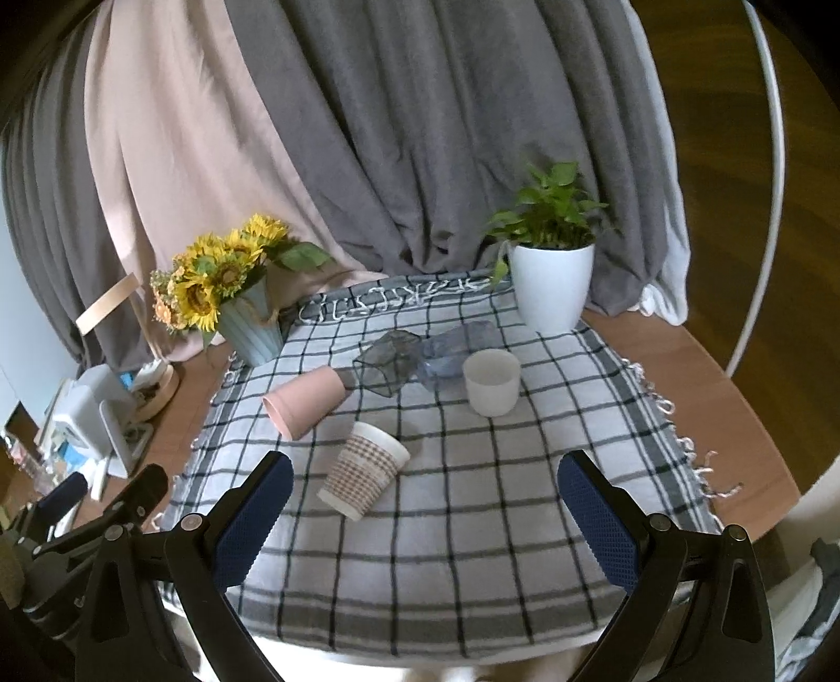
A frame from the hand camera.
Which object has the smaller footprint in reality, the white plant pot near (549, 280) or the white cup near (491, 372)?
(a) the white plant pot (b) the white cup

(b)

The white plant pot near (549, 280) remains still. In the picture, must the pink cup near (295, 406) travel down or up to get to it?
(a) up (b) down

(a)

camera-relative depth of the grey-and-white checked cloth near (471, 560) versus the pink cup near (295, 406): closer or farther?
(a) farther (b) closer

(b)

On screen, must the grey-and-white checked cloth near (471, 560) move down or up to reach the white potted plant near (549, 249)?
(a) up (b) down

(a)

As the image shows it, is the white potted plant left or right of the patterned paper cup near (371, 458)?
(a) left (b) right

(b)

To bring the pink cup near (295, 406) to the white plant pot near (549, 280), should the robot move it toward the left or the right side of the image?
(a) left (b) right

(b)

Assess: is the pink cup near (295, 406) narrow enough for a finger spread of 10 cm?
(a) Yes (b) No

(a)

